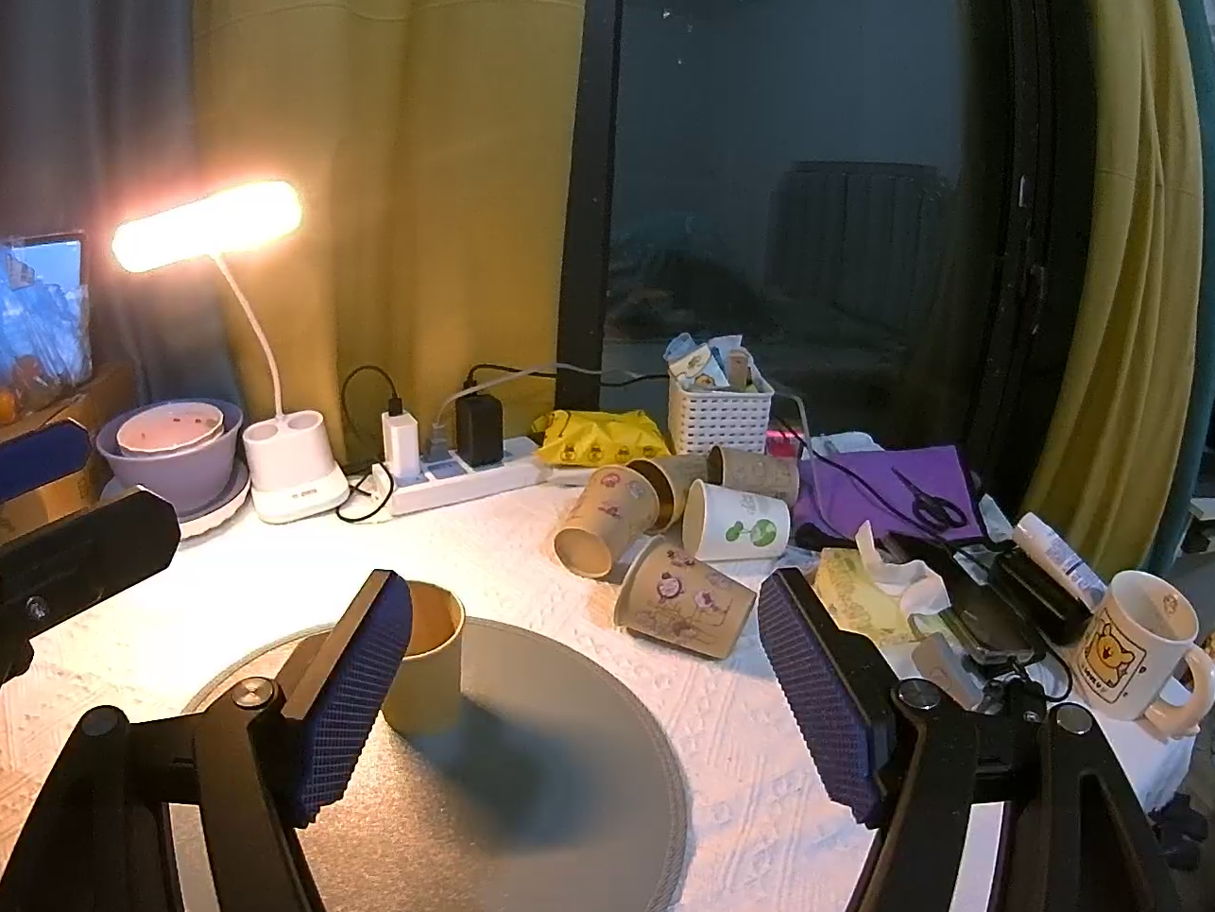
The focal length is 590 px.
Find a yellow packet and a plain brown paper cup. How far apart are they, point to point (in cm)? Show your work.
Yellow packet: at (579, 438), depth ≈ 60.1 cm
Plain brown paper cup: at (616, 507), depth ≈ 47.5 cm
Gap in the image plane ≈ 6.1 cm
Depth gap = 60.1 − 47.5 = 12.6 cm
Straight-line distance = √(gap in the image plane² + depth gap²) = √(6.1² + 12.6²) = 14.0 cm
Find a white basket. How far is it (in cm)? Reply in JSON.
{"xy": [705, 418], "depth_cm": 58.2}
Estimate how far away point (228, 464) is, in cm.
49.9
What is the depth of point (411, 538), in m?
0.52
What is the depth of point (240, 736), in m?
0.06
